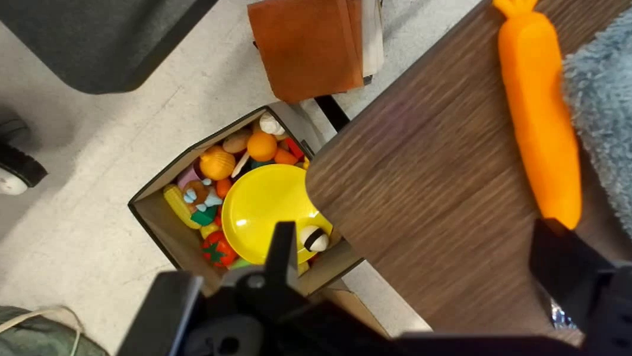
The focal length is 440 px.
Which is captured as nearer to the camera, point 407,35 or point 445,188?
point 445,188

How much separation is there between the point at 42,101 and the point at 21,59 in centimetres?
9.1

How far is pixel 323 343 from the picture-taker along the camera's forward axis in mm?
84

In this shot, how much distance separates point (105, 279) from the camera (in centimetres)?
100.1

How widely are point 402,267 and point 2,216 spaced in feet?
3.584

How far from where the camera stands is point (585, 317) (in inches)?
4.94

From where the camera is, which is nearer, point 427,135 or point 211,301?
point 211,301

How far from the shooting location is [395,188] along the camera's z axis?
0.191 meters

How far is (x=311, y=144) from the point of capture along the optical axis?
2.371ft

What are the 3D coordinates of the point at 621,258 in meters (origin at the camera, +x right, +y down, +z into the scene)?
(0.134, 0.035, 0.184)

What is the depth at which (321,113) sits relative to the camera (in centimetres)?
84.9

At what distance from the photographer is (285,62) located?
76.0cm

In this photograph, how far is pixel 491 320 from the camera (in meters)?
0.198

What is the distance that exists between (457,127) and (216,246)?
622mm

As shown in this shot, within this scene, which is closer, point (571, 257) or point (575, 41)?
point (571, 257)

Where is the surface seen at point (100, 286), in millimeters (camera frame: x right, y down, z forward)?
(-482, 244, 1005)

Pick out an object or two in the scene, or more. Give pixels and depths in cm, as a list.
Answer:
- toy carrot [539, 120]: 15.5 cm

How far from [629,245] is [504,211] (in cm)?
5.6
